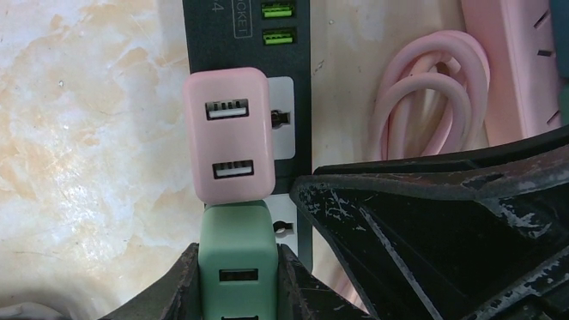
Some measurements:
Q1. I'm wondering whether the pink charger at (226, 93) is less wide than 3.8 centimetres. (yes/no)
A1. Yes.

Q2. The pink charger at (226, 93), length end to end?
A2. 3.9 centimetres.

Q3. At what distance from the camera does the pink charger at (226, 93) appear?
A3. 10.5 centimetres.

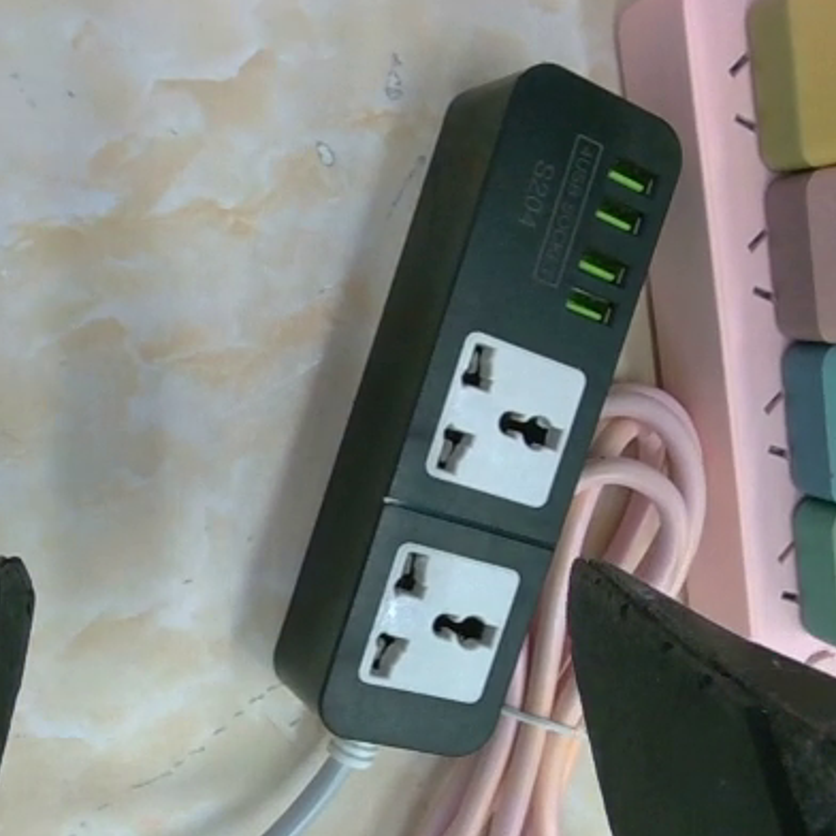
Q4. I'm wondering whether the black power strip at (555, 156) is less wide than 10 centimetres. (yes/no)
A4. Yes.

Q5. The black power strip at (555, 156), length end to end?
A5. 15.6 centimetres.

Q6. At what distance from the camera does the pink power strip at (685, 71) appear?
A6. 21.6 centimetres.

